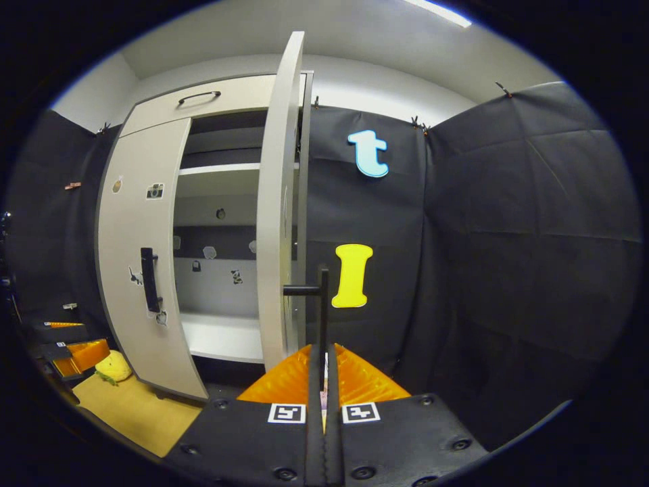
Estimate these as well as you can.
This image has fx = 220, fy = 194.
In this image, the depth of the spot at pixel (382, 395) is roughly 70 millimetres.
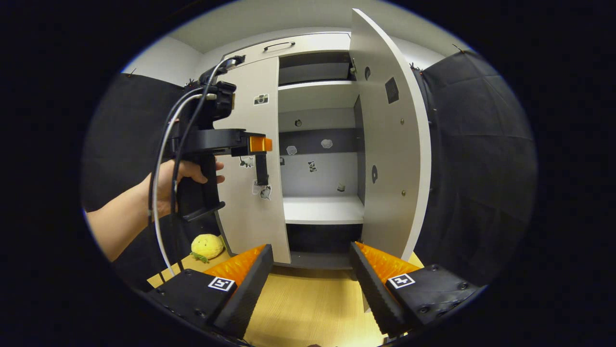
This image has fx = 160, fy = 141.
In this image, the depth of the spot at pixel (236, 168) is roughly 330 millimetres.
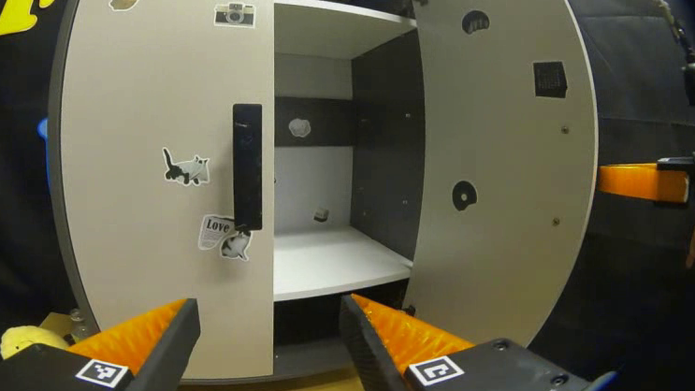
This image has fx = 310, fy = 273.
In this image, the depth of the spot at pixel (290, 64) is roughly 593 millimetres.
